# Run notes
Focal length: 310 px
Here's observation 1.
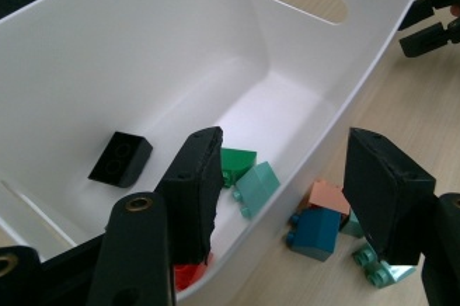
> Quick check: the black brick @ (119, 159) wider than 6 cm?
no
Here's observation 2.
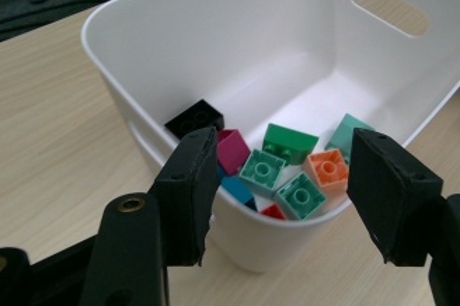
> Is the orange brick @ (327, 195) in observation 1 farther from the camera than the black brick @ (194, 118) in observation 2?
no
